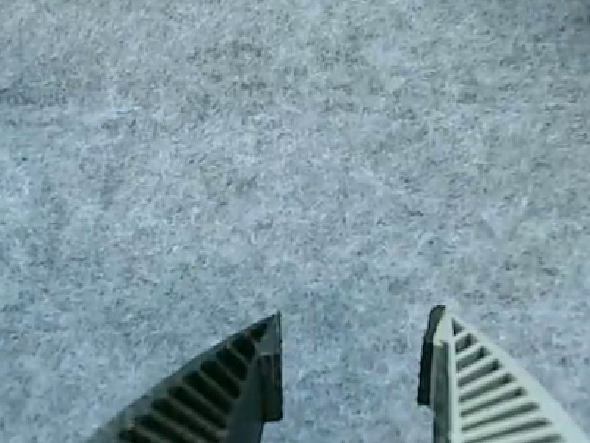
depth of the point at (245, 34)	6.8 in
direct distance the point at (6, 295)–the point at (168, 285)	1.6 in
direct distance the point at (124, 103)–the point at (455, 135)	3.3 in
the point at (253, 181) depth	6.3 in
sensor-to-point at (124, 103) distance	6.8 in
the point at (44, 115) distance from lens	6.9 in
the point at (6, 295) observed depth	6.4 in
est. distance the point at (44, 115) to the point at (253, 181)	2.4 in
